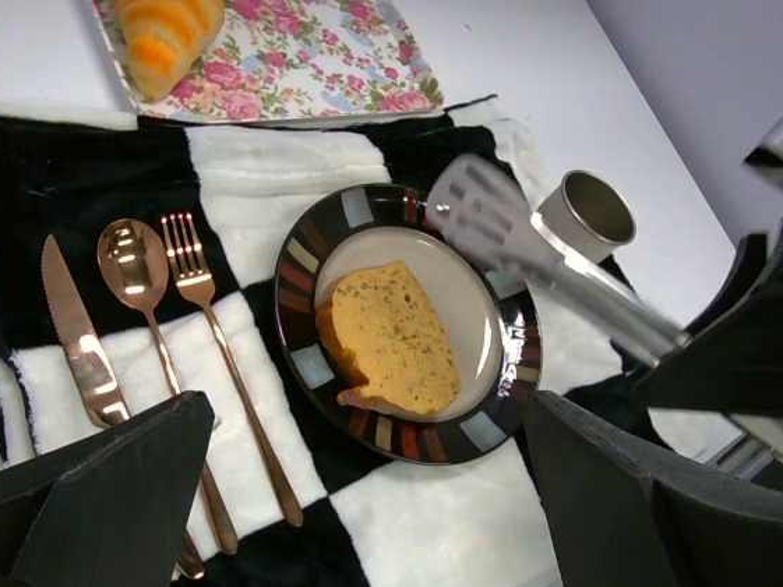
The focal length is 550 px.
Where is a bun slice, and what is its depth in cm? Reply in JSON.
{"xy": [385, 339], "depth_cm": 36.8}
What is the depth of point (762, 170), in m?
0.31
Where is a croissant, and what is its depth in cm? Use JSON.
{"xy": [166, 34], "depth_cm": 38.5}
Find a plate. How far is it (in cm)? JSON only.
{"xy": [300, 368], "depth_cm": 34.5}
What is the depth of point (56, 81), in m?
0.37
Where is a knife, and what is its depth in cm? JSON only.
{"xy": [76, 335], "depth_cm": 30.5}
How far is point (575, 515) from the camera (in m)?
0.11
